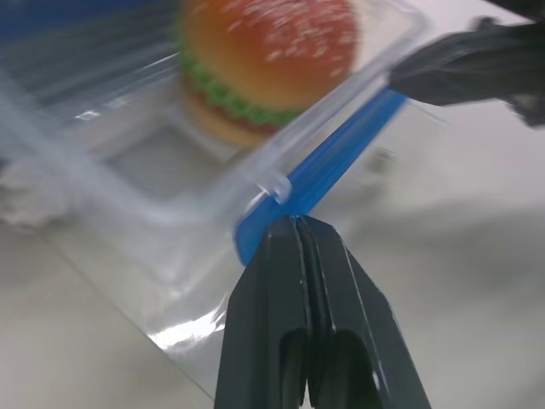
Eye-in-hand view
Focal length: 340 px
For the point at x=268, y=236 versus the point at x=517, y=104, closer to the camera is the point at x=268, y=236.
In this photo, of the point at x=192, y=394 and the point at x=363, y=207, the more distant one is the point at x=363, y=207.
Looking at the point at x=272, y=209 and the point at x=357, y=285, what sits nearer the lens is the point at x=357, y=285.
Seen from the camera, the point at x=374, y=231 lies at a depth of 18.8 cm.
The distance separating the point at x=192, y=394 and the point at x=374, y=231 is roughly 12.1 cm.
